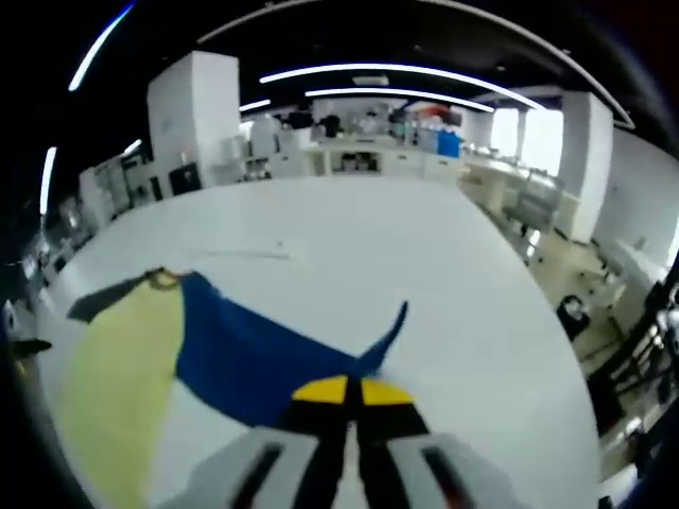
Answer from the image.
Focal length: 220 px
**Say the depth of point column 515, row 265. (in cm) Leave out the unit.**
35.6

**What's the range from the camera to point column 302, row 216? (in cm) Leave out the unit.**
53.4

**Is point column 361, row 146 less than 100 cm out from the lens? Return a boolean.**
False

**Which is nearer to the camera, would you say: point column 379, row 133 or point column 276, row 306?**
point column 276, row 306

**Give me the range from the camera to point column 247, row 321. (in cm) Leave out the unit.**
26.3

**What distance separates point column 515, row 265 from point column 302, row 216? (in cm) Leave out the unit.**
49.7

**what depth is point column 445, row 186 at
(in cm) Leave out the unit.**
80.7

